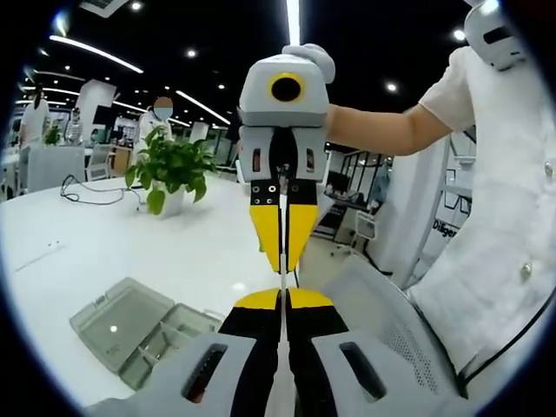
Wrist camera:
point (x=346, y=253) depth (from camera): 2.6 m
less depth (point (x=394, y=233) vs point (x=129, y=251)): point (x=129, y=251)
measured depth of point (x=338, y=212): 2.9 m
point (x=211, y=256) distance to camera: 0.4 m
camera-nearest of point (x=361, y=126) and point (x=327, y=274): point (x=361, y=126)
